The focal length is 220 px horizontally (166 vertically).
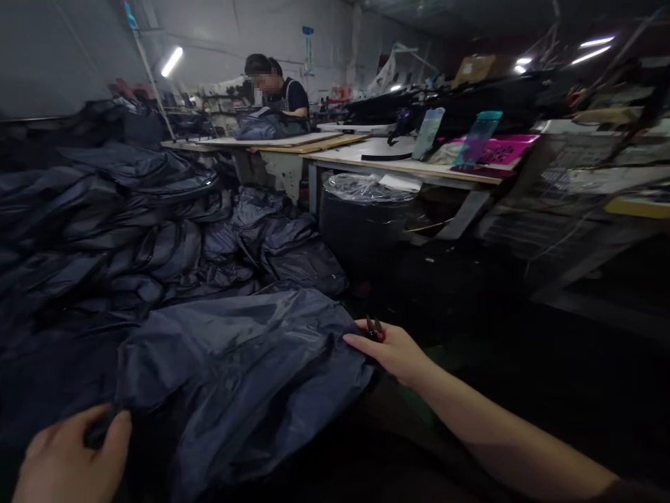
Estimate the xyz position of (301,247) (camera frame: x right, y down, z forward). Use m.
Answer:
(-0.183, -0.026, 1.129)

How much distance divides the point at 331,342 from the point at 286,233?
2.926ft

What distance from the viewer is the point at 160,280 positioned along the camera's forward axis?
3.011ft

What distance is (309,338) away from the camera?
318 mm

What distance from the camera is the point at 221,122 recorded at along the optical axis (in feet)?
4.788

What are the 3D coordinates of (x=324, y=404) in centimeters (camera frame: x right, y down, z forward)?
(-1.3, 23.0, 24.7)

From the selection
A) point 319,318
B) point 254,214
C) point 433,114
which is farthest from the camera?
point 254,214

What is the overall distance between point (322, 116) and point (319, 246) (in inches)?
248.58

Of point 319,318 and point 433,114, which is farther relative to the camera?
point 433,114

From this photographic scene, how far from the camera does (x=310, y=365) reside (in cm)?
28.9

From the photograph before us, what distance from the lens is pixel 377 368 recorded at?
11.24 inches

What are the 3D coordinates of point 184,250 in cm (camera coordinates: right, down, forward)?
(-73.1, -0.6, 97.1)

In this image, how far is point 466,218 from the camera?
2.964 feet

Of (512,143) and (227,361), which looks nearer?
(227,361)

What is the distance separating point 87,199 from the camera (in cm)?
75.9

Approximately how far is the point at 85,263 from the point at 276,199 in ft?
3.362

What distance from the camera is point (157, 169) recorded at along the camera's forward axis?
947mm

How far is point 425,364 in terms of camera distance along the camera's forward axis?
0.287 meters

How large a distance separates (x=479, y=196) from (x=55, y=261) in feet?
5.675

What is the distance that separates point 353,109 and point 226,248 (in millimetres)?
1955

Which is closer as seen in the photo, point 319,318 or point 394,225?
point 319,318

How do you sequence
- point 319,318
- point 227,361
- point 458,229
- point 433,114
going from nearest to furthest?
point 227,361, point 319,318, point 433,114, point 458,229

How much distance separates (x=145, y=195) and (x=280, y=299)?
1.038 meters
